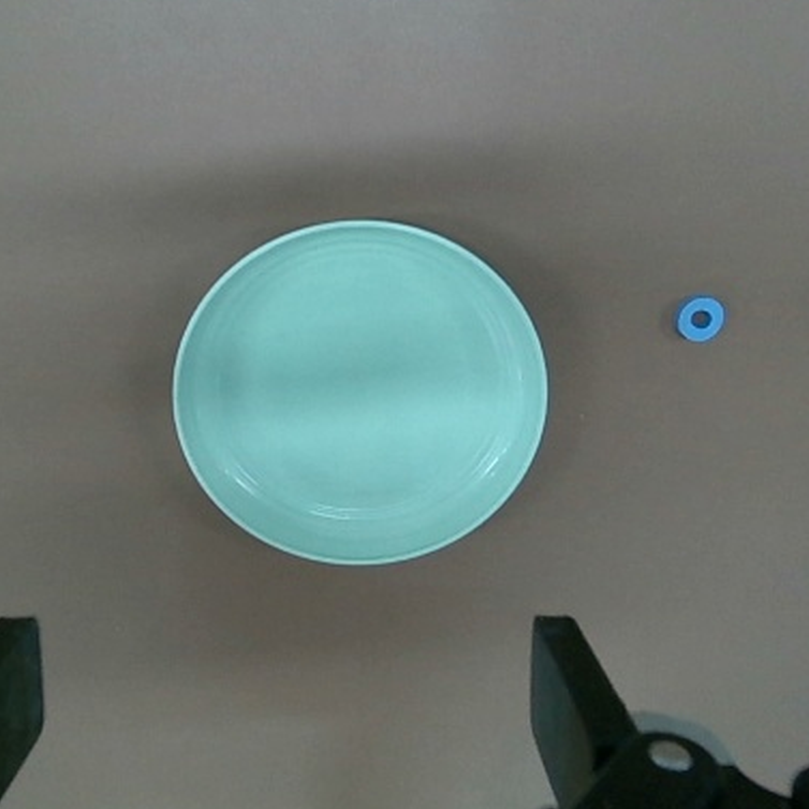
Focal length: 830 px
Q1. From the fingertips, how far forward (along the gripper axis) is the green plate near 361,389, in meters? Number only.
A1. 0.297

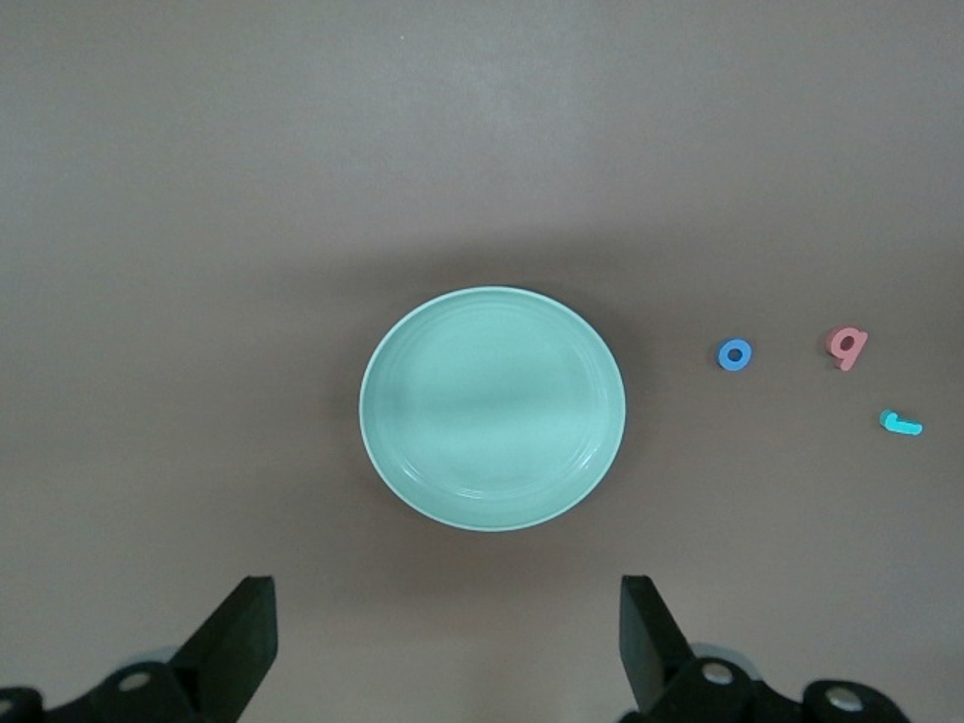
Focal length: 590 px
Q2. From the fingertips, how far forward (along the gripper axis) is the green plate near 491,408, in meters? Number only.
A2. 0.293

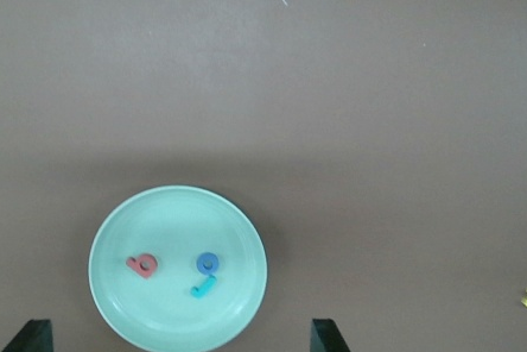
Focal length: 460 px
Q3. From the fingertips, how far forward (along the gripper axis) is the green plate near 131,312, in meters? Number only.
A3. 0.356

